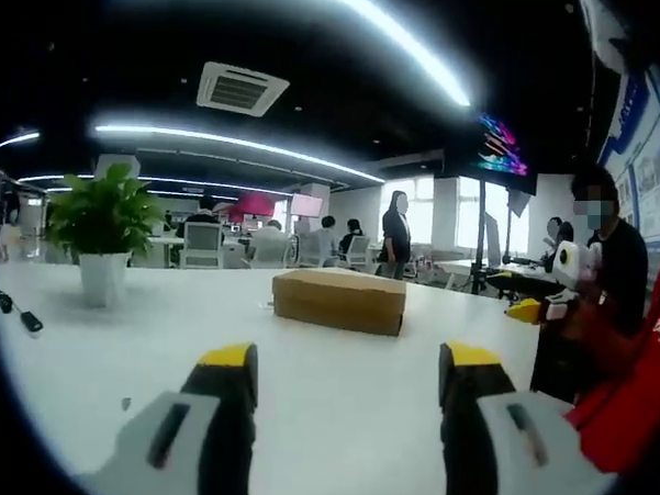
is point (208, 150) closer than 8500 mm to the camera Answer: yes
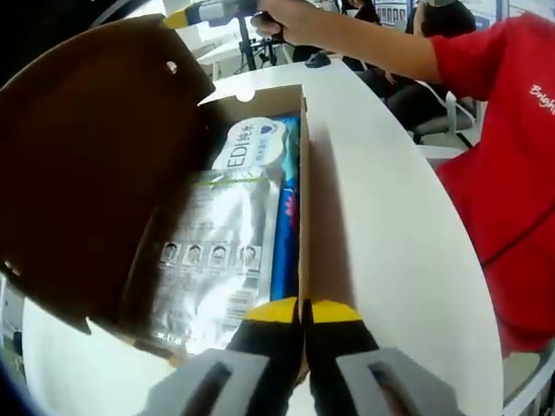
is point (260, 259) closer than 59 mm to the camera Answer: no
